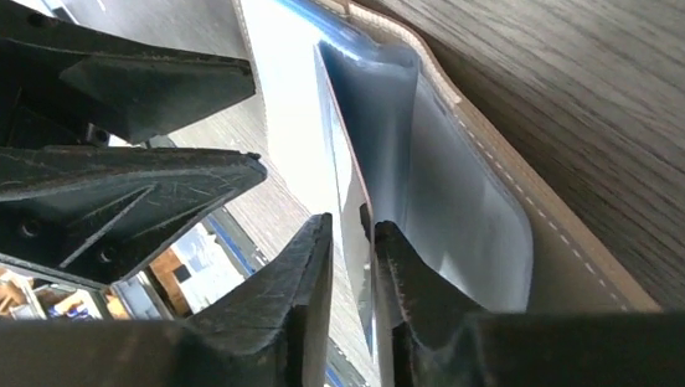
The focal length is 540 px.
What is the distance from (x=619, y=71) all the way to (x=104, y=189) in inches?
6.19

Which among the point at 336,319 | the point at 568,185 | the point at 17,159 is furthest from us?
the point at 336,319

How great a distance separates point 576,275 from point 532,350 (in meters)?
0.083

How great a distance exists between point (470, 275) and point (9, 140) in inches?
6.65

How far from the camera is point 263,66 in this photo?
179 millimetres

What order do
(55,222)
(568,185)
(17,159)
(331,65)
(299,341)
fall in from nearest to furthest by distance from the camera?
1. (299,341)
2. (568,185)
3. (331,65)
4. (17,159)
5. (55,222)

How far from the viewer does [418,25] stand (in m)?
0.118

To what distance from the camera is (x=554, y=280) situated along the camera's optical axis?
0.372ft

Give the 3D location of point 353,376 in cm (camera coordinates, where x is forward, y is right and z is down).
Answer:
(35.6, 0.7, 11.9)

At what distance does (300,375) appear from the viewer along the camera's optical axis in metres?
0.075

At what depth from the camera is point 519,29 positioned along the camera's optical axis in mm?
95

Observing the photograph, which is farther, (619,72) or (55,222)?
(55,222)

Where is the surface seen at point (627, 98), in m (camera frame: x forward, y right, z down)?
(0.085, 0.047, -0.015)

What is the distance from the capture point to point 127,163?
6.86 inches

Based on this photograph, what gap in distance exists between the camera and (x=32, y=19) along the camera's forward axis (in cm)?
19.3

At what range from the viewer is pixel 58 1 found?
1.914 feet

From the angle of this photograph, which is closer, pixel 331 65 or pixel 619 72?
pixel 619 72

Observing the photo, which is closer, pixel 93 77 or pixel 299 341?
pixel 299 341

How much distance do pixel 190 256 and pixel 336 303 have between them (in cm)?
53.9

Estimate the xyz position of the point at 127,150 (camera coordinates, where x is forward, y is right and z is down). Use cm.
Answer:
(17.7, -7.0, -1.4)

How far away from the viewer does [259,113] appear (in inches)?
9.38

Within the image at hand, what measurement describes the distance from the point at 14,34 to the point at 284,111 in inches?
3.79

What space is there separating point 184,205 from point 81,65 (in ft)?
0.204
